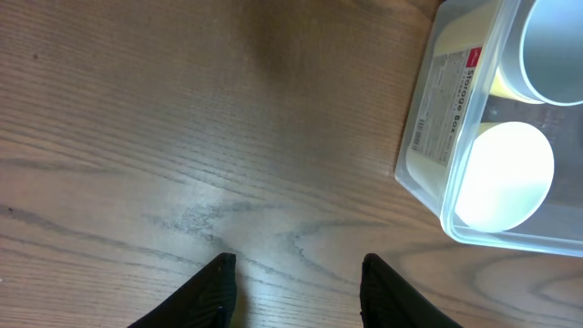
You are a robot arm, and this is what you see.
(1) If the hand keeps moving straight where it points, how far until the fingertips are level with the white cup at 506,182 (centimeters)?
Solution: I'd say 10.5 cm.
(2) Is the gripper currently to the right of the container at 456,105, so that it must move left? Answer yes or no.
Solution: No
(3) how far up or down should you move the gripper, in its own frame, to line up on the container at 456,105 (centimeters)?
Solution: It's 2.3 cm up in the gripper's frame.
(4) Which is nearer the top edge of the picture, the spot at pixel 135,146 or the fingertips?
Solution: The spot at pixel 135,146 is closer to the top edge than the fingertips.
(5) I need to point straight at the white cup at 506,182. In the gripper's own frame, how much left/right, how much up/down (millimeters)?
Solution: Move 146 mm to the right and 25 mm down.
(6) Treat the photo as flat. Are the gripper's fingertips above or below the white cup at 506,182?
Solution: The gripper's fingertips appear below the white cup at 506,182 in the photo.
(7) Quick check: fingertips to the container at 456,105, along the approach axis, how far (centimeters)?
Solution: Around 12.3 cm to go.
